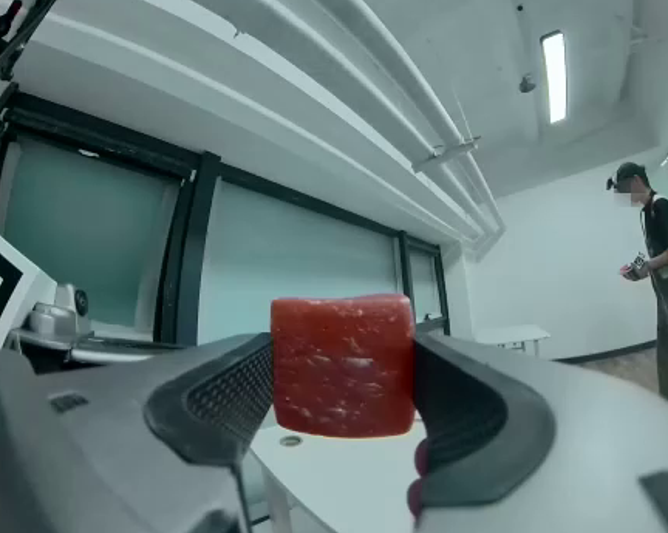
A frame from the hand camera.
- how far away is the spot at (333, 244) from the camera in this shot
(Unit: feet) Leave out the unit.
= 5.0
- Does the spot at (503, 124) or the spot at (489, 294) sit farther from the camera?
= spot at (489, 294)
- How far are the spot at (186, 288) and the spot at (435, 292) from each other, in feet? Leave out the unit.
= 8.4
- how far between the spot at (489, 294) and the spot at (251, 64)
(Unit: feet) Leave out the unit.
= 12.6
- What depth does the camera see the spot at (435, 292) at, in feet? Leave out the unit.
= 8.8
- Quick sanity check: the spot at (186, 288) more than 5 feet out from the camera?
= no
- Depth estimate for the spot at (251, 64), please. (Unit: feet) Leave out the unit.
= 2.2
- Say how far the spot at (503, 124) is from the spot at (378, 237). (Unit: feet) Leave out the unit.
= 8.6
